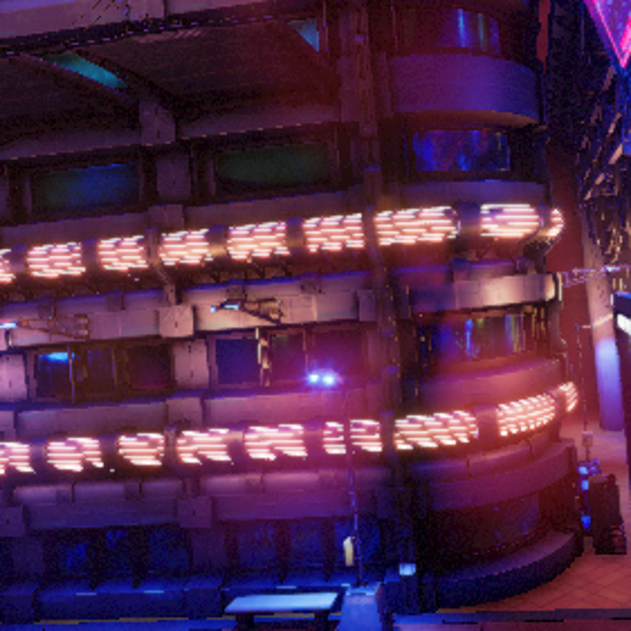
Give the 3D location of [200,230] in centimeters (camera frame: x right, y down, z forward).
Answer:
(-259, -211, 1822)

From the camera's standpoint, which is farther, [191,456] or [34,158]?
[34,158]

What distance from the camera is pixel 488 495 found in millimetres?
16819

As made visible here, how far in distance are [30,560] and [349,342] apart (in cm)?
1027

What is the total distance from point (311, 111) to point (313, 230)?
3.01 meters

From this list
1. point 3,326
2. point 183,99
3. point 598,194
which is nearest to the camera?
point 3,326

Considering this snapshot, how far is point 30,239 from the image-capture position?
19628 mm

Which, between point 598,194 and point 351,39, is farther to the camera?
point 598,194

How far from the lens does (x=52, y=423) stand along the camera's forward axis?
19.8 metres

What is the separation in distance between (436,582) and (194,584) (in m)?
6.08

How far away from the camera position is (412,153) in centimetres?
1709

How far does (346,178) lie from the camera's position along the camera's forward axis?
693 inches

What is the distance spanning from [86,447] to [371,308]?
760 centimetres

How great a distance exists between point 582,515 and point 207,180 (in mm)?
13997

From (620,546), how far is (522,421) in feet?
17.2

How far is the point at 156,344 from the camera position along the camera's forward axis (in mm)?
19372

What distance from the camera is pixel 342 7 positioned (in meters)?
17.2

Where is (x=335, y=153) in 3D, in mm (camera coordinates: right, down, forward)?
(629, -3974, 17638)

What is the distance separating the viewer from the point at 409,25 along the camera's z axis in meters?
17.2

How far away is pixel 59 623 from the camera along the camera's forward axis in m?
19.8

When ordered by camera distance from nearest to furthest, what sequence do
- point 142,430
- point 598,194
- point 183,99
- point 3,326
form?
point 3,326 < point 183,99 < point 142,430 < point 598,194

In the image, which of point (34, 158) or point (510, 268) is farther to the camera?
point (34, 158)

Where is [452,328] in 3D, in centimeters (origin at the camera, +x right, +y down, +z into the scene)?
(348, 32, 1742)
